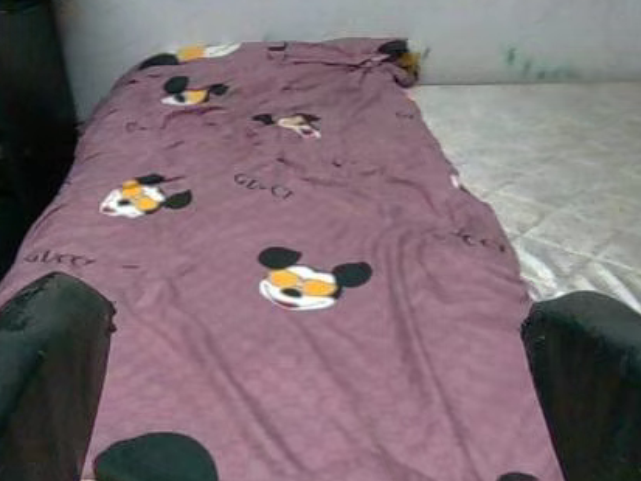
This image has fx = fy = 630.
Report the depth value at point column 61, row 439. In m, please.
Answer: That's 0.076 metres.
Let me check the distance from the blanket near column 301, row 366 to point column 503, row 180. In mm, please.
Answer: Around 558 millimetres, point to point.
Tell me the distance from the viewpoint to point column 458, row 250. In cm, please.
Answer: Somewhere near 81.5 centimetres.
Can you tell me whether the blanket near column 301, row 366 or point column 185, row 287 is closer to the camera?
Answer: The blanket near column 301, row 366, I think.
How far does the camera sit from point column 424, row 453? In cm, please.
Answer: Point column 424, row 453 sits about 53.2 centimetres away.
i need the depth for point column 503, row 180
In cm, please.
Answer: Maybe 104.1 centimetres.
